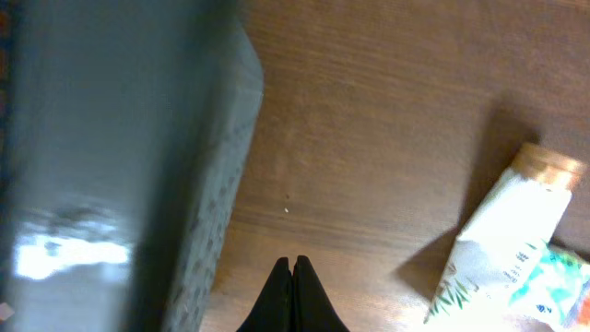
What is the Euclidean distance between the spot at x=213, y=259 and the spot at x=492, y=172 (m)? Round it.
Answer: 0.31 m
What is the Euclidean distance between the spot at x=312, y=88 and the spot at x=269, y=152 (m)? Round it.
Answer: 0.08 m
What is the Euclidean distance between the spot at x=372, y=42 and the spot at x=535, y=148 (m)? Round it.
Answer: 0.18 m
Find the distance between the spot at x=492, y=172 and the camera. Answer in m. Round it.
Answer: 0.30 m
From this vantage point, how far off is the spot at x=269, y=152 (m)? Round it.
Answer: 0.31 m
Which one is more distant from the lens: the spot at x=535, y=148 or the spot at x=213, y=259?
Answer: the spot at x=213, y=259
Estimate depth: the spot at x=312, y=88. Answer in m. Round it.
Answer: 0.30 m
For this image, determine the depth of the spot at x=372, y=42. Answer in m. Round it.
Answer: 0.28 m
